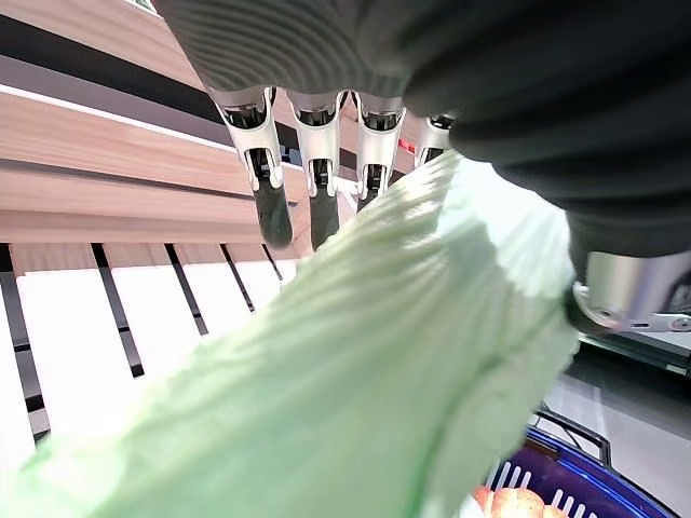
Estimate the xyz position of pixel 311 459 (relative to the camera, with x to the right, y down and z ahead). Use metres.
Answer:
(-0.011, 0.048, 0.090)

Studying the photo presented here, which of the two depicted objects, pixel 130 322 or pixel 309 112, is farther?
pixel 130 322

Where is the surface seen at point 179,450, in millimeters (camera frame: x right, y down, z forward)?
(-45, 45, 89)

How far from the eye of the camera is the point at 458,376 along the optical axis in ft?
0.34

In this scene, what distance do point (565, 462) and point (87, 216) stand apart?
0.73 m

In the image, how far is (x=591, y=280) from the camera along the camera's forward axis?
9.2cm

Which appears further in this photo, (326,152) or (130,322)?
(130,322)

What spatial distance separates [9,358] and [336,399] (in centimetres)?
35.8

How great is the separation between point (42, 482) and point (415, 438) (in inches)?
3.85

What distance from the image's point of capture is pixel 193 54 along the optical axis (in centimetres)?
7.3

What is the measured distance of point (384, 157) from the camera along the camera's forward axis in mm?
136

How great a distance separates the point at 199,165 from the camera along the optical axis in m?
0.38

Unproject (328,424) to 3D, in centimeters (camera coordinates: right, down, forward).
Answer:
(-0.7, 4.0, 9.4)

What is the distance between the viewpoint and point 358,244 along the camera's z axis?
0.12 metres

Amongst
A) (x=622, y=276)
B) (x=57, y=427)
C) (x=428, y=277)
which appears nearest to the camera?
(x=622, y=276)

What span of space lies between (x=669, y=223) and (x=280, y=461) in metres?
0.10

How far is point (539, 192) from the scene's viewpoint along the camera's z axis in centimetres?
6.5

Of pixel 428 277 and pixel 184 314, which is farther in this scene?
pixel 184 314

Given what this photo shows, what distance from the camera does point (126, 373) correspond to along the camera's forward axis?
13.84 inches

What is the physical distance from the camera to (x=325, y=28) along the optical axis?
0.06 meters

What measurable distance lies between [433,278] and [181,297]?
417mm

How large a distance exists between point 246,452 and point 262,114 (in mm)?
101

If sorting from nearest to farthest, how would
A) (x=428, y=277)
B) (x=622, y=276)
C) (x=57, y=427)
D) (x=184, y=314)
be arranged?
(x=622, y=276) → (x=428, y=277) → (x=57, y=427) → (x=184, y=314)
